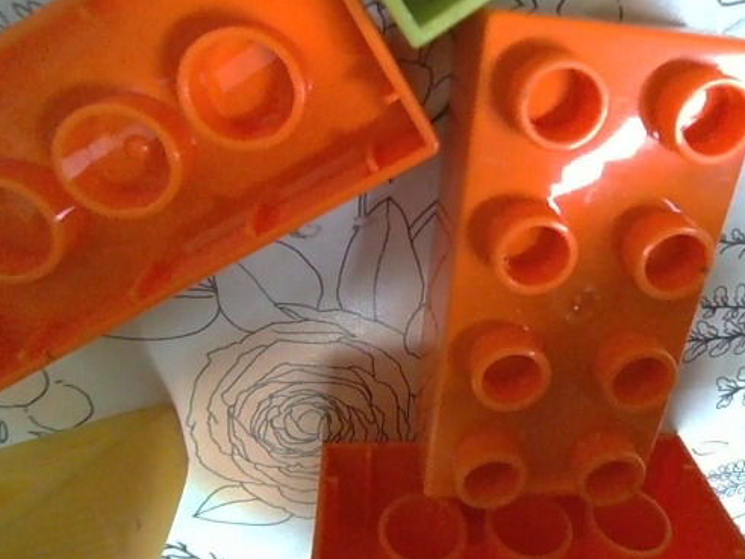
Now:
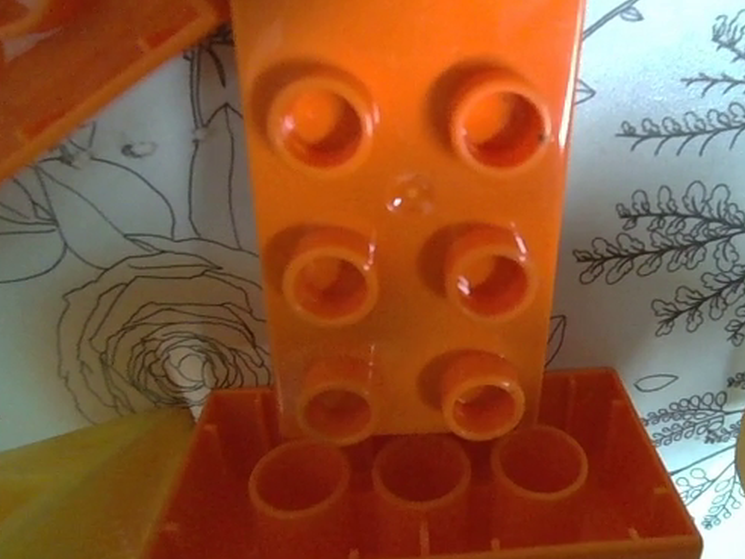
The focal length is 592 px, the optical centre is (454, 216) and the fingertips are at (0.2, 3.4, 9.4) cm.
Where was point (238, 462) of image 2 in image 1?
[358, 512]
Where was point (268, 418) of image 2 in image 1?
[376, 471]
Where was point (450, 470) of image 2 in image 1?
[554, 526]
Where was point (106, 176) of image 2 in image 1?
[270, 252]
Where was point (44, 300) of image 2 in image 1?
[189, 357]
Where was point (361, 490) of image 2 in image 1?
[474, 541]
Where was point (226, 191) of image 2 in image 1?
[374, 270]
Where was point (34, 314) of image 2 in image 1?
[176, 368]
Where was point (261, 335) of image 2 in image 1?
[380, 396]
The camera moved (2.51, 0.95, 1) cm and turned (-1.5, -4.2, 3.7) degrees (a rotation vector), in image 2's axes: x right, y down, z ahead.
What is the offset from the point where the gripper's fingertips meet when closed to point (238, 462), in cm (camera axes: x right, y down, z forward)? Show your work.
In image 1: (358, 512)
Lens distortion: small
With the camera's turn undone = (358, 512) rotated by (1.5, 4.2, -3.7) degrees = (421, 495)
Disparity in x = 421 - 238 = 183 px
Pixels from centre = 421 - 454 = -33 px
Depth = (focal length × move right - pixels from centre × move ahead) / disparity = (592 × 2.51 - (-33) × 1) / 183 = (1485.92 - (-33)) / 183 = 1518.92 / 183 = 8.3 cm
Right of the camera = (x - centre x) × depth / focal length = (238 - 454) × 8.3 / 592 = -3.0 cm
Down from the camera = (y - centre y) × depth / focal length = (462 - 216) × 8.3 / 592 = 3.4 cm
From the fingertips = (right, down, depth) - fingertips = (-3.0, 3.4, 8.3) - (0.2, 3.4, 9.4) = (-3.2, 0.0, -1.1) cm
Between the fingers? maybe
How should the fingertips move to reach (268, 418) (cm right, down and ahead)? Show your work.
In image 1: (376, 471)
Lens distortion: small
With the camera's turn undone = (376, 471) rotated by (1.5, 4.2, -3.7) degrees = (436, 454)
Disparity in x = 436 - 268 = 168 px
Pixels from centre = 436 - 454 = -18 px
Depth = (focal length × move right - pixels from centre × move ahead) / disparity = (592 × 2.51 - (-18) × 1) / 168 = (1485.92 - (-18)) / 168 = 1503.92 / 168 = 9.0 cm
Right of the camera = (x - centre x) × depth / focal length = (268 - 454) × 9.0 / 592 = -2.8 cm
Down from the camera = (y - centre y) × depth / focal length = (418 - 216) × 9.0 / 592 = 3.1 cm
From the fingertips = (right, down, depth) - fingertips = (-2.8, 3.1, 9.0) - (0.2, 3.4, 9.4) = (-3.0, -0.3, -0.4) cm
Between the fingers? maybe
